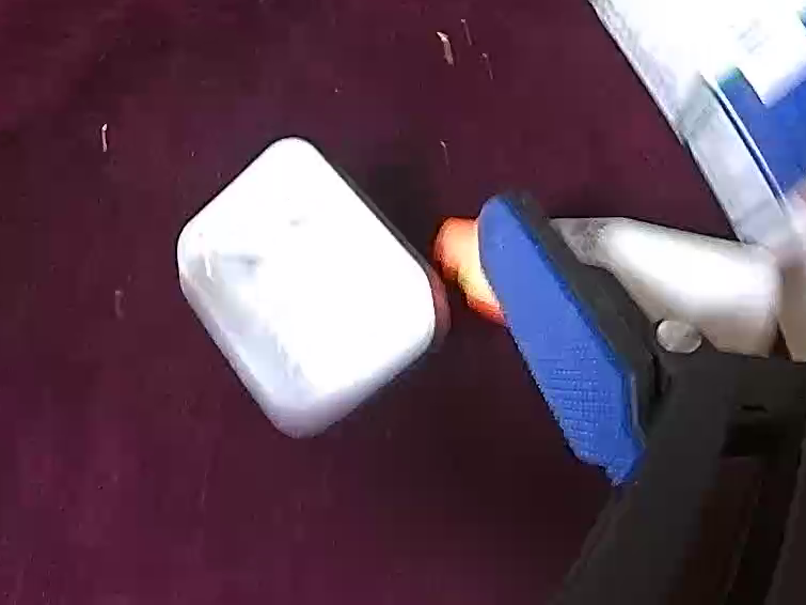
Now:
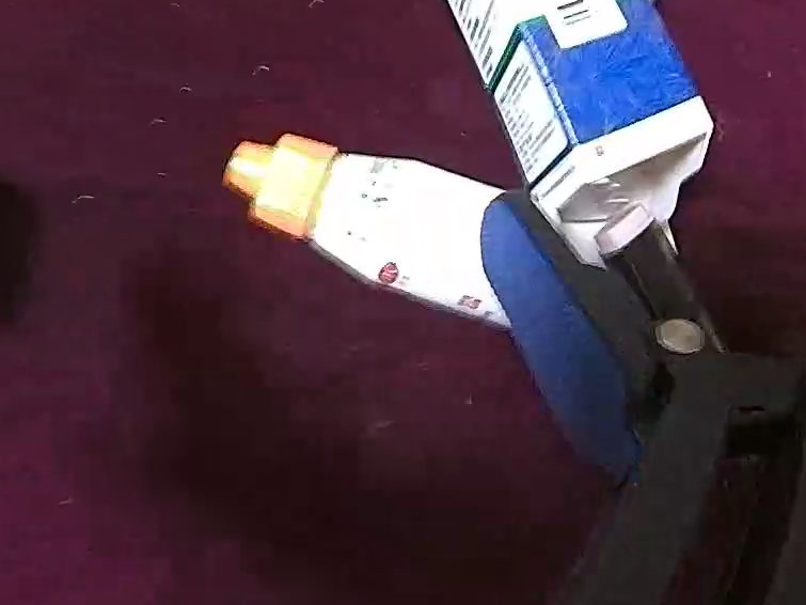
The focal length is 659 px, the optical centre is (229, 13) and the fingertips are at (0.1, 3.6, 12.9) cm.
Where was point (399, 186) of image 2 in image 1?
[611, 249]
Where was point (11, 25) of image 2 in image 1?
[169, 142]
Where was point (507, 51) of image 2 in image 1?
[691, 94]
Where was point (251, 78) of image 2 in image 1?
[435, 156]
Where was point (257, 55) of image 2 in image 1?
[435, 129]
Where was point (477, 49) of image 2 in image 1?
[657, 84]
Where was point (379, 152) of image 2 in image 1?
[578, 212]
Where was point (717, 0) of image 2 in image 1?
out of view
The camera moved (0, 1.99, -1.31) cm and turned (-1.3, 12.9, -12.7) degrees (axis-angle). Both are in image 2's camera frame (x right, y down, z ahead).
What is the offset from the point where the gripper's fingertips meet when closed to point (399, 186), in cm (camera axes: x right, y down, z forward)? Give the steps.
In image 1: (611, 249)
Lens distortion: too large to triangulate
Depth by eye ≈ 12.6 cm
Right of the camera ≈ 3.4 cm
Down from the camera ≈ 3.5 cm
From the fingertips = (right, down, depth) - fingertips = (3.4, 3.5, 12.6) - (0.1, 3.6, 12.9) = (3.3, -0.1, -0.3) cm
Would closing now pinch that exact spot? maybe
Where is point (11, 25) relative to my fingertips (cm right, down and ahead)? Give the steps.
In image 1: (169, 142)
Lens distortion: small
Without the rotation = (169, 142) rotated by (1.3, -12.9, 12.7) degrees = (-12, 99)
Shift in y = 99 - 25 = 74 px
Pixels from centre = 99 - 13 = 86 px
Depth = (focal length · move down - pixels from centre · move ahead) / shift = (659 · 1.99 - 86 · (-1.31)) / 74 = (1311.41 - (-112.66)) / 74 = 1424.07 / 74 = 19.2 cm
Right of the camera ≈ -6.6 cm
Down from the camera ≈ 0.3 cm
From the fingertips = (right, down, depth) - fingertips = (-6.6, 0.3, 19.2) - (0.1, 3.6, 12.9) = (-6.7, -3.3, 6.3) cm
Would closing now pinch that exact spot? no
